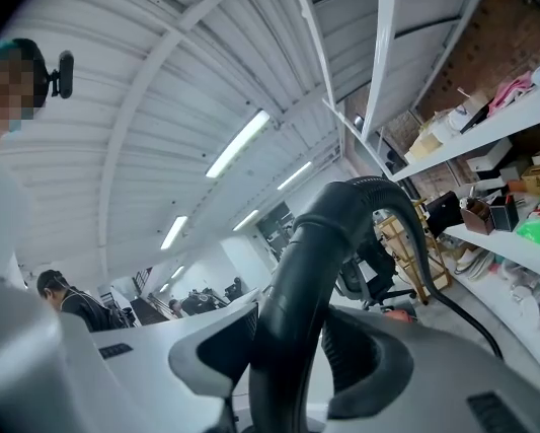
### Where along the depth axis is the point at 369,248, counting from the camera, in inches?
37.3

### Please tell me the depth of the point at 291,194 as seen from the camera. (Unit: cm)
513.1

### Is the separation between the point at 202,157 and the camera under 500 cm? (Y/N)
Y.

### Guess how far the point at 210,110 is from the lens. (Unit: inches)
65.3

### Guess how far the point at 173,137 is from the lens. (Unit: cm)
168.7

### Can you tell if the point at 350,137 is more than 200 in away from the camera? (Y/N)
N.

